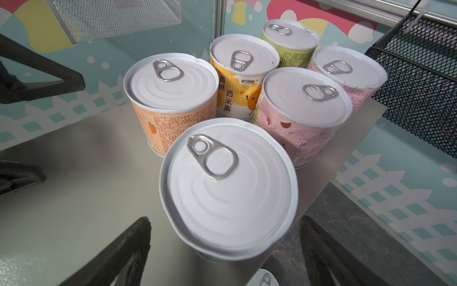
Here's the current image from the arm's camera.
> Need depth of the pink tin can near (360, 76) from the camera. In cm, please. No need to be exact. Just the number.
16
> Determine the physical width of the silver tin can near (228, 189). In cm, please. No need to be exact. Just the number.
7
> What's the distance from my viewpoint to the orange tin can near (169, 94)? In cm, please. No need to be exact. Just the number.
12
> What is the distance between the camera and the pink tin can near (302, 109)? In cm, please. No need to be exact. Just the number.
13
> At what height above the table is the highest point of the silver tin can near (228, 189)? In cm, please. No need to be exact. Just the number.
6
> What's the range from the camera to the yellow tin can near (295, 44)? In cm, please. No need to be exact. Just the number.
19
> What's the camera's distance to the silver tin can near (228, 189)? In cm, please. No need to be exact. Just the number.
9
